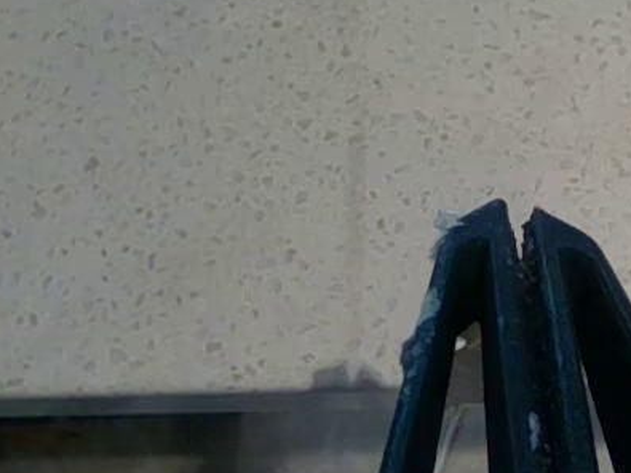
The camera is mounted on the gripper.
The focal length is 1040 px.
**Based on this photo, what's the distance between the surface at column 349, row 445 and the surface at column 87, row 366? Round it. Tell me briefly.**
roughly 0.87 meters

**how far behind the surface at column 160, row 288, depth-wise, is the surface at column 208, row 425? Round it. Tell me briefly.**
by 0.87 meters

**depth from camera for the surface at column 99, row 222
Round it. Tell me briefly.**
Approximately 0.34 meters.

**What is the true 3D distance from the surface at column 160, row 288 to the surface at column 326, row 51? Round it. Tell me briefly.**
I'd say 0.09 meters.

**What is the distance between the camera and the surface at column 87, row 366? Round it. Tell me briefly.**
Looks like 0.32 meters.

**How far away from the viewer does the surface at column 349, row 445 sit? Round it. Tell me briefly.**
It's about 1.17 meters away.

